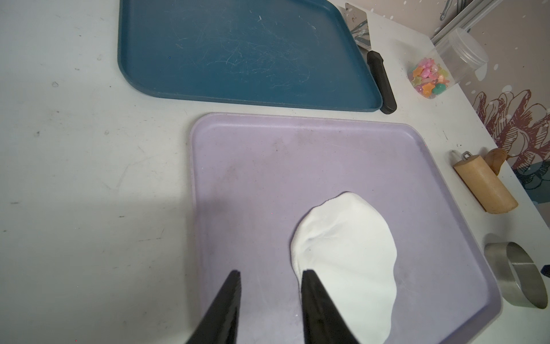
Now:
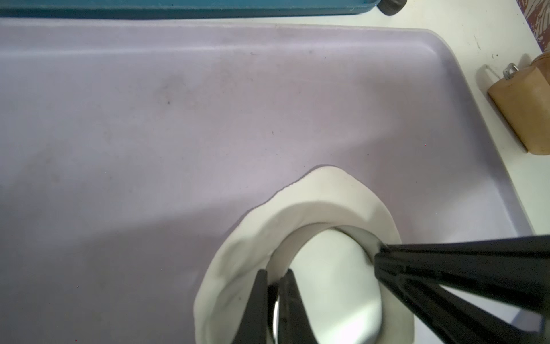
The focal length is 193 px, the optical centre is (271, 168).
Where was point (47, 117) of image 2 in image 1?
[233, 151]
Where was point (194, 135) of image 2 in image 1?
[287, 166]
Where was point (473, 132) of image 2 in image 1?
[440, 187]
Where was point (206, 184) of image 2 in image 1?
[293, 191]
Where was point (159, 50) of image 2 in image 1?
[273, 126]
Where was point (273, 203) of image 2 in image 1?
[324, 206]
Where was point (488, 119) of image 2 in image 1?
[451, 181]
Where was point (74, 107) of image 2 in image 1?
[242, 148]
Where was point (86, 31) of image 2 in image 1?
[248, 117]
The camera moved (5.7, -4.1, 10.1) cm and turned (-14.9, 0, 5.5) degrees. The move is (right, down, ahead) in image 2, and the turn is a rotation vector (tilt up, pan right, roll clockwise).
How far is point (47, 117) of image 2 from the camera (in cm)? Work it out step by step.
Same point in image 1: (233, 151)
Lens distortion: small
Without the rotation = (233, 151) rotated by (14.9, 0, -5.5) degrees = (227, 102)
Disparity in x = 227 − 47 = 180 px
Pixels from centre = 227 − 271 = -44 px
Depth = (focal length × move right − pixels from centre × move ahead) / disparity = (193 × 5.7 − (-44) × 10.1) / 180 = (1100.1 − (-444.4)) / 180 = 1544.5 / 180 = 8.6 cm
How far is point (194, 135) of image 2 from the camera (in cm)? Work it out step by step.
Same point in image 1: (287, 166)
Lens distortion: small
Without the rotation = (287, 166) rotated by (14.9, 0, -5.5) degrees = (285, 113)
Disparity in x = 285 − 194 = 91 px
Pixels from centre = 285 − 271 = 14 px
Depth = (focal length × move right − pixels from centre × move ahead) / disparity = (193 × 5.7 − 14 × 10.1) / 91 = (1100.1 − 141.4) / 91 = 958.7 / 91 = 10.5 cm
